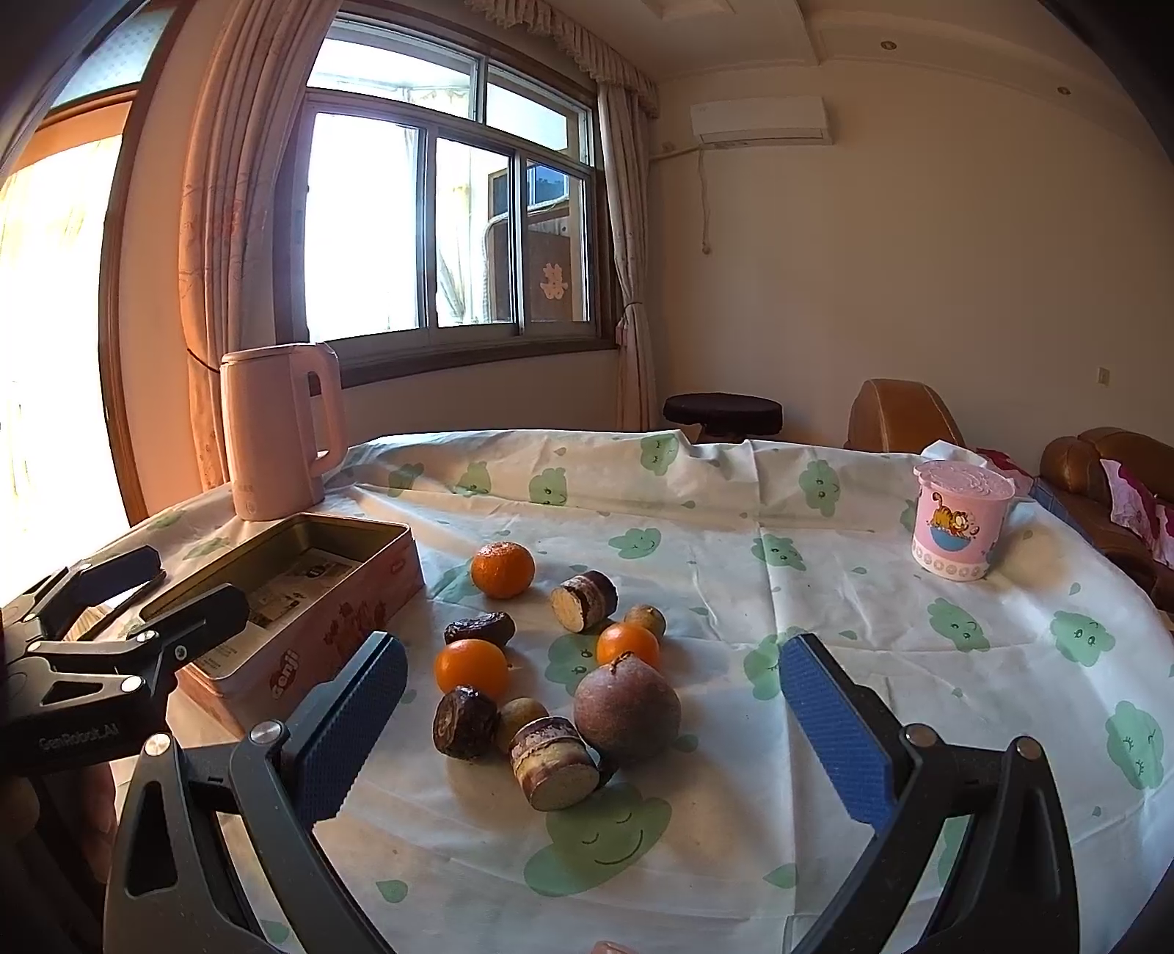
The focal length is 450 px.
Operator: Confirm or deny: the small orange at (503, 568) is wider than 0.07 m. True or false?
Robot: False
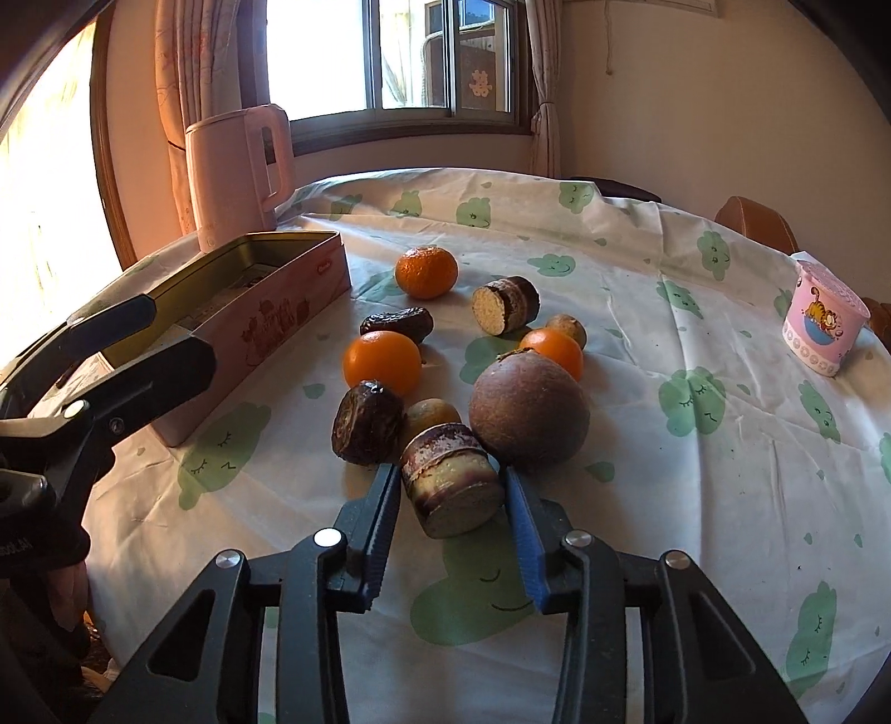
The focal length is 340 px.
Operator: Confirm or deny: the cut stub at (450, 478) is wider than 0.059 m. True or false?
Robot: False
